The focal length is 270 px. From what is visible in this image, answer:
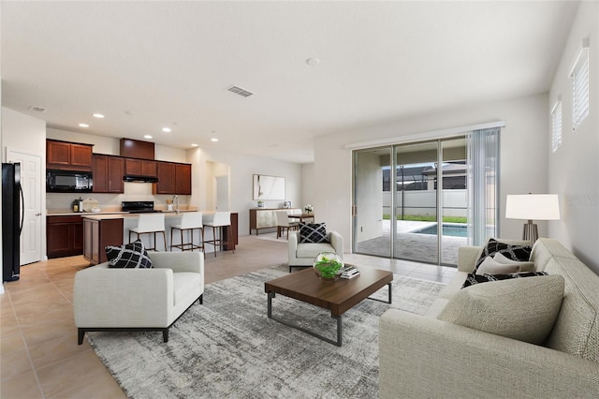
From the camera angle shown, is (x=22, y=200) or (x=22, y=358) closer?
(x=22, y=358)

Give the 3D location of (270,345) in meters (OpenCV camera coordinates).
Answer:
(-0.23, 1.17, 2.18)

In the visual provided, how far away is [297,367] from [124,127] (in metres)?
5.96

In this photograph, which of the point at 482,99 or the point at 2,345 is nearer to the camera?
the point at 2,345

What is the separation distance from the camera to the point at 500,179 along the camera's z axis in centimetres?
424

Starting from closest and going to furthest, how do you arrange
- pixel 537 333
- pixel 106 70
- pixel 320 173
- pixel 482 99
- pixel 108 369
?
pixel 537 333 < pixel 108 369 < pixel 106 70 < pixel 482 99 < pixel 320 173

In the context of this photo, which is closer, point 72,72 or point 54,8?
point 54,8

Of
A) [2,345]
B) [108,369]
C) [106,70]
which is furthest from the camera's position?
[106,70]

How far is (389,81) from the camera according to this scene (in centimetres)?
351

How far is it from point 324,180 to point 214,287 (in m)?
3.64

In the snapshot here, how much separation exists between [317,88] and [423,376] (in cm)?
345

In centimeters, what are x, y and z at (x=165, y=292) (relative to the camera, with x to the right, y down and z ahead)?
(-107, 74, 217)

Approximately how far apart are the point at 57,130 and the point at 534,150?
29.2ft

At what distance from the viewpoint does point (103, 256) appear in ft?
14.8

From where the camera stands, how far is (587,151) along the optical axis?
1.98 meters

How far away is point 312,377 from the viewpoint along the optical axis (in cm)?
178

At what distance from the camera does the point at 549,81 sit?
3543 millimetres

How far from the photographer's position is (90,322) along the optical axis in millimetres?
2188

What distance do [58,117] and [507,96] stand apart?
760 cm

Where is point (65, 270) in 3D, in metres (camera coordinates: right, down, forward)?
(-3.89, 1.18, 4.52)

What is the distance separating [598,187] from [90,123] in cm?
721

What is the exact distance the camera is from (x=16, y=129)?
15.4 ft

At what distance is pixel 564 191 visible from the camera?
277cm
